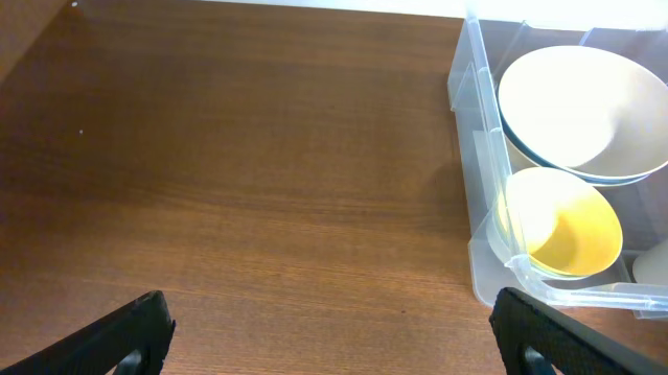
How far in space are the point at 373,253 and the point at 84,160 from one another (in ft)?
1.32

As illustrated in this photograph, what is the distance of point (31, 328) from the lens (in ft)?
1.16

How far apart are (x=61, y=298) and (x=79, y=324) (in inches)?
1.58

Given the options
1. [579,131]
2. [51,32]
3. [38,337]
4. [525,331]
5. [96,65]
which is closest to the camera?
[525,331]

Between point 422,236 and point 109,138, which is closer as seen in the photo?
point 422,236

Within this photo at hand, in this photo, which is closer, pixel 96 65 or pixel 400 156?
pixel 400 156

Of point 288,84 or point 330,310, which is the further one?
point 288,84

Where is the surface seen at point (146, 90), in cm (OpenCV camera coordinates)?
(-28.6, -14.9, 51.8)

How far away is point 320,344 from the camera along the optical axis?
347 mm

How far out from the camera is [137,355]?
0.08 metres

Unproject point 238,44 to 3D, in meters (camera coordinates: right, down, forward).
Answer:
(-0.160, -0.241, 0.571)

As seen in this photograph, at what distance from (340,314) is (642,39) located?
0.68 m

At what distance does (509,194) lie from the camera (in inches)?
11.42

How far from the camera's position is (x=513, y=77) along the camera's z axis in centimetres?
44.4

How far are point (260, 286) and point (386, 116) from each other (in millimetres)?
291

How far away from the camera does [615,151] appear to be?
0.42 m

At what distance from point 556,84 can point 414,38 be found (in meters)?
0.23

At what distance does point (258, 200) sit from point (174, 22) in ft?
1.31

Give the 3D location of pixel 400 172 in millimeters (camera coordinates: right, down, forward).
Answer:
(89, -19, 449)

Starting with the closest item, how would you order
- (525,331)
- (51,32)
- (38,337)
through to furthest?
(525,331) < (38,337) < (51,32)

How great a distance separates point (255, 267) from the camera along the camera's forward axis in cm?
38.5

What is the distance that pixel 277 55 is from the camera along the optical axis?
0.56 metres

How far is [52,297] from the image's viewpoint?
368 mm
